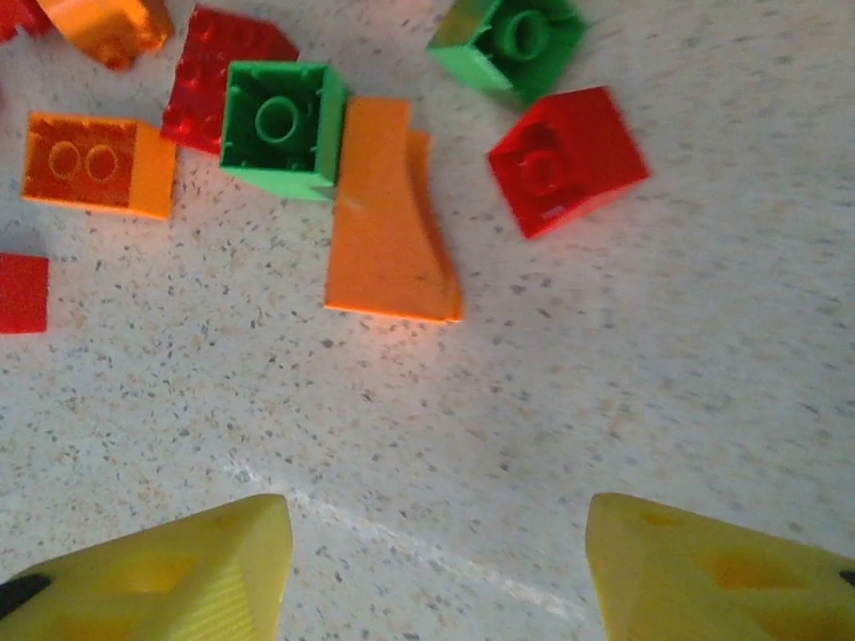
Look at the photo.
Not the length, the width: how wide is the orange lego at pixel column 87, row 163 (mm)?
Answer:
~32 millimetres
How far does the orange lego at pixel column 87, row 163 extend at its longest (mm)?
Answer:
~52 millimetres
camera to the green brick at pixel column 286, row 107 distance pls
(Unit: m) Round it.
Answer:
~0.15 metres
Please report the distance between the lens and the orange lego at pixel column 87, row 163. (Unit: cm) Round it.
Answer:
~19 centimetres
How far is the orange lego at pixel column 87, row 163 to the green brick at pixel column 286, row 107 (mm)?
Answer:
~89 millimetres
